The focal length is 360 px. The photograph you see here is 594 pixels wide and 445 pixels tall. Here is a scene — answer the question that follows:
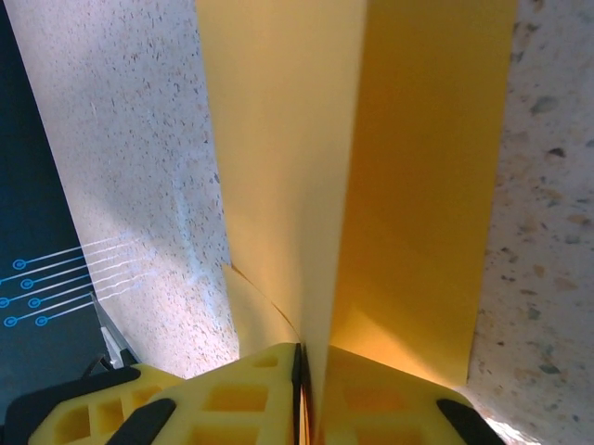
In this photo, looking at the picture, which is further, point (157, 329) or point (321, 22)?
point (157, 329)

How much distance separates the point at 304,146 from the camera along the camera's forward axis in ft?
0.340

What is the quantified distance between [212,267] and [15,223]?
56.9cm

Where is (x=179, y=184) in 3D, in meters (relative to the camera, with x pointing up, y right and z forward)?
(0.022, -0.062, 0.190)

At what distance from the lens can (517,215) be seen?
68 millimetres

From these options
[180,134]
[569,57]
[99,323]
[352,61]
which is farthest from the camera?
[99,323]

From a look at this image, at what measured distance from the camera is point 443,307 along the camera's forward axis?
0.083 meters

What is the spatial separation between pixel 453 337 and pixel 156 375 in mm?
103

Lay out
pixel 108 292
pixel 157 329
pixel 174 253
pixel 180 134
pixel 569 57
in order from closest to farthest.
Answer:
pixel 569 57 → pixel 180 134 → pixel 174 253 → pixel 157 329 → pixel 108 292

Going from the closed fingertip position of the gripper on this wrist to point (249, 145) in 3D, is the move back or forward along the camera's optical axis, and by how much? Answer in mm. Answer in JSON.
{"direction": "forward", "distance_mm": 34}

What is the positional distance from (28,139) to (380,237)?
66.3 centimetres

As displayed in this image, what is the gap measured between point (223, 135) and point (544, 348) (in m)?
0.119

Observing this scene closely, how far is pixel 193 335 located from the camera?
0.814ft

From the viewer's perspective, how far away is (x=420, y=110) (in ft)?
0.237

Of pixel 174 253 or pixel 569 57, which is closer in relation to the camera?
pixel 569 57

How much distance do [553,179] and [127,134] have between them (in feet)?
0.782

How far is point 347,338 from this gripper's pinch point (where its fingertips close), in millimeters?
15

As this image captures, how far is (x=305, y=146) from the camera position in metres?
0.104

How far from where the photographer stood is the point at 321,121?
95 millimetres

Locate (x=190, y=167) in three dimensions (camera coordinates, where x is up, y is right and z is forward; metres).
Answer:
(0.028, -0.052, 0.174)

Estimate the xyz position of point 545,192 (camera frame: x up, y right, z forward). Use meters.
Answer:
(0.006, 0.043, 0.063)

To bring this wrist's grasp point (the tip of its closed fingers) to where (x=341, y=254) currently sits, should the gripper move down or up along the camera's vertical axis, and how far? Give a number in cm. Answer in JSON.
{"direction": "up", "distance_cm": 2.7}

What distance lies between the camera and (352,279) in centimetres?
9.5

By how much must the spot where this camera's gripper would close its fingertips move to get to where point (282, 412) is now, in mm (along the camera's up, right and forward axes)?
(4, -4, -34)

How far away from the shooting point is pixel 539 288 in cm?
6.8

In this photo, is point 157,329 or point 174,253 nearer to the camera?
point 174,253

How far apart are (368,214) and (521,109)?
37 mm
